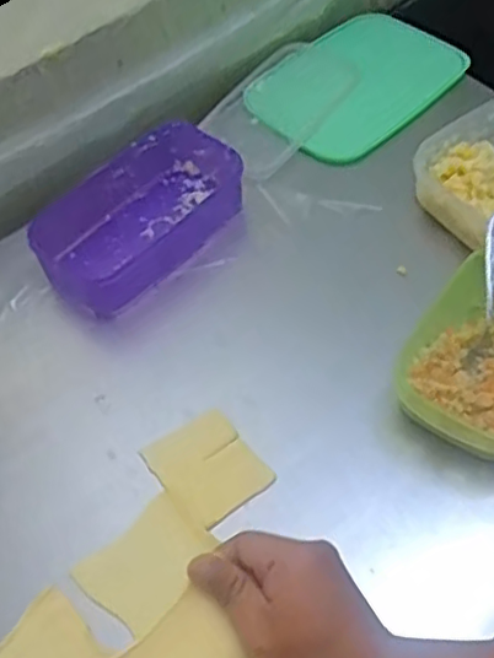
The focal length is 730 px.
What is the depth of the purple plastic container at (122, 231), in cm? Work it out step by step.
Edges: (51, 286), (233, 149)
Actual size ~ 22.6 cm
Size in the image = sqrt((233 - 51)**2 + (286 - 149)**2) = 228 px
Distance from the camera = focal length * actual size / size in the image = 730 * 22.6 / 228 = 72.4 cm
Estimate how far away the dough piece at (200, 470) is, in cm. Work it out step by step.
Edges: (181, 427), (239, 507)
Actual size ~ 8.3 cm
Size in the image = sqrt((239 - 181)**2 + (507 - 427)**2) = 99 px
Distance from the camera = focal length * actual size / size in the image = 730 * 8.3 / 99 = 61.2 cm
